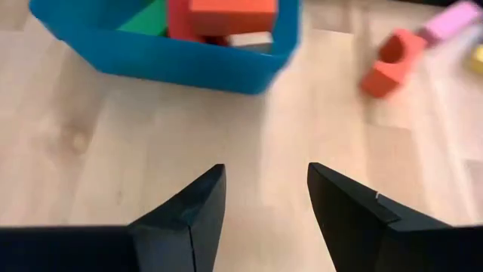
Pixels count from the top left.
Hand cam up/down from the gripper axis for the teal tray at (189, 63): Up.
finger alignment to the pink block at (453, 19): 22.0 cm to the right, then 8.0 cm up.
Image up/down needed from the tool axis for the green block at (152, 19): Up.
the teal tray at (189, 63) left-right relation to gripper: Left.
the green block at (152, 19) left-right offset relative to the gripper: 8.7 cm to the left.
jaw tips to the pink block at (453, 19) forward along the tool axis: 19.4 cm.
